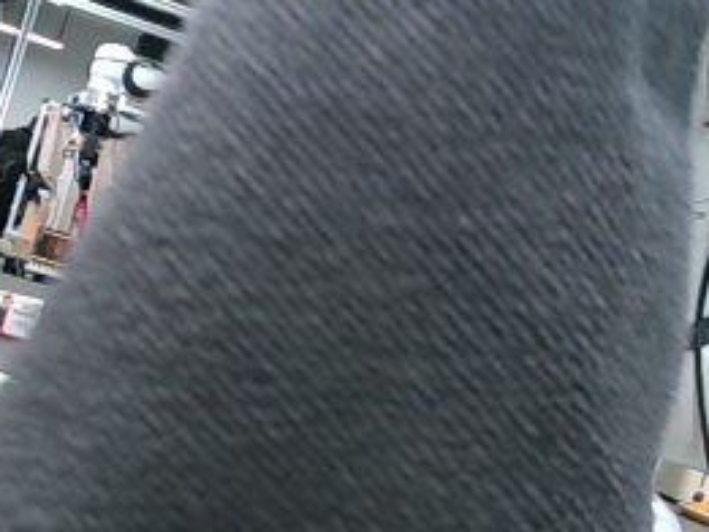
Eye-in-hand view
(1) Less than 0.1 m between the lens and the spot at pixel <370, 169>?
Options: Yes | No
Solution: No
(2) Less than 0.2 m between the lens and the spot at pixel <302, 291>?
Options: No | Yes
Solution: Yes
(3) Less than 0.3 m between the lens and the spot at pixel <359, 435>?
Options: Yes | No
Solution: Yes
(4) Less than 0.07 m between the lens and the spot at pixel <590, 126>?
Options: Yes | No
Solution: No
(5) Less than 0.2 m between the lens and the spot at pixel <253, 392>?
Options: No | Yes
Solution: Yes
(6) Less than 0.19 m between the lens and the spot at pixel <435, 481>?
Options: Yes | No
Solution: Yes
